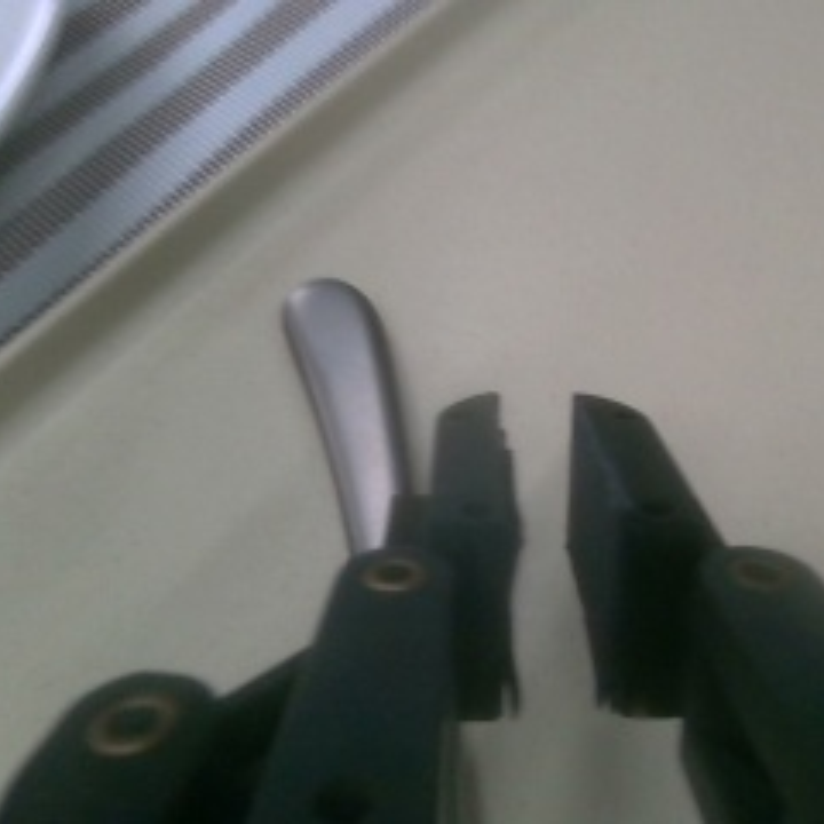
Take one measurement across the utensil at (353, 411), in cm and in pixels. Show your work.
Real span: about 1.6 cm
Opposite edges: (316, 423), (398, 399)
Span in pixels = sqrt((398 - 316)^2 + (423 - 399)^2) = 85 px
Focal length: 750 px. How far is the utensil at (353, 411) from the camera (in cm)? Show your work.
Depth = focal length * real span / span in pixels = 750 * 1.6 / 85 = 14.1 cm
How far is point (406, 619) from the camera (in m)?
0.066
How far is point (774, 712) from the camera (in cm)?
5.5
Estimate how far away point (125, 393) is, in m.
0.144
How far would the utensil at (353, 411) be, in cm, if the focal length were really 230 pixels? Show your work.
Depth = focal length * real span / span in pixels = 230 * 1.6 / 85 = 4.3 cm
